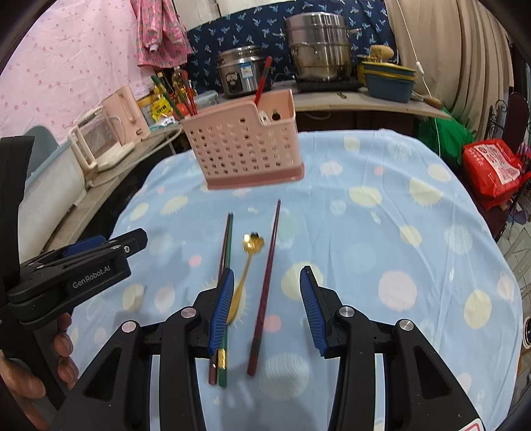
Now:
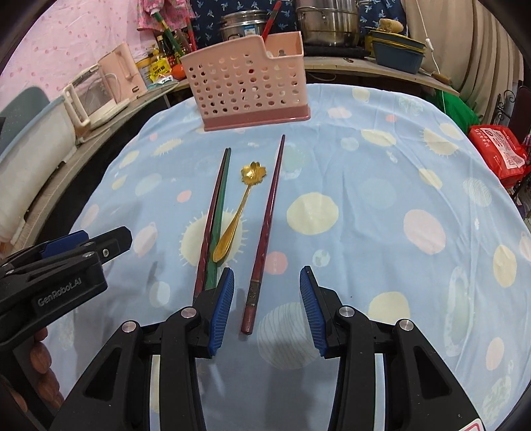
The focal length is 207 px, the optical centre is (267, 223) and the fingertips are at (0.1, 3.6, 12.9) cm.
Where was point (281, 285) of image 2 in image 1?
[278, 340]
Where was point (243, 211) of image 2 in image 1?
[245, 279]
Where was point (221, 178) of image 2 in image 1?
[226, 244]
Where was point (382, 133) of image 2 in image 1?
[370, 190]
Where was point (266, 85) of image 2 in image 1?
[261, 149]
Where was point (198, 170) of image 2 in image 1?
[205, 234]
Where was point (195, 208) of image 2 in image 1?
[206, 273]
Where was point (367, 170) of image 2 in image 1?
[352, 235]
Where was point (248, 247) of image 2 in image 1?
[251, 311]
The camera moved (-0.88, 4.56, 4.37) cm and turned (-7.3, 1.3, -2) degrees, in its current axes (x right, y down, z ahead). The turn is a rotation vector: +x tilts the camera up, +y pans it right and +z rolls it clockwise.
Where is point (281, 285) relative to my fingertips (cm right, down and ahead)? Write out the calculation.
In image 1: (278, 340)
Lens distortion: too large to triangulate
Depth by eye ~ 14.5 cm
Right of the camera ~ 1.1 cm
Down from the camera ~ 4.6 cm
Offset = (right, down, depth) - fingertips = (1.1, 4.6, 14.5) - (0.1, 3.6, 12.9) = (1.0, 1.0, 1.6) cm
Between the fingers? maybe
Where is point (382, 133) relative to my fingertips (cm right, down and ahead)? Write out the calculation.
In image 1: (370, 190)
Lens distortion: too large to triangulate
Depth by eye ~ 23.7 cm
Right of the camera ~ 16.3 cm
Down from the camera ~ -12.7 cm
Offset = (right, down, depth) - fingertips = (16.3, -12.7, 23.7) - (0.1, 3.6, 12.9) = (16.2, -16.3, 10.8) cm
Between the fingers? no
